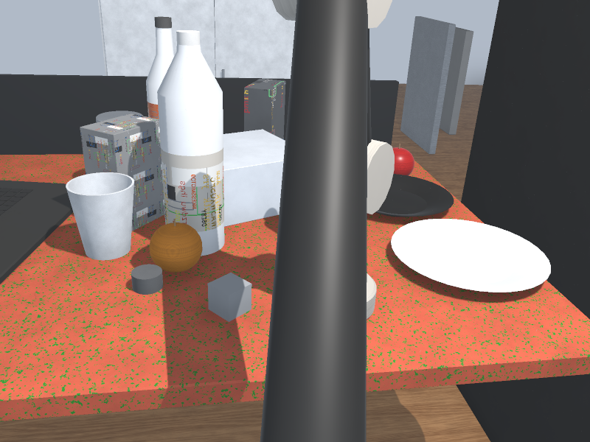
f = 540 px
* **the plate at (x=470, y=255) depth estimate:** 83.1 centimeters.
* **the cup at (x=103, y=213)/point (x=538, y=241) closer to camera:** The cup at (x=103, y=213).
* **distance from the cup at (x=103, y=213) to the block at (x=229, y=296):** 22.9 centimeters.
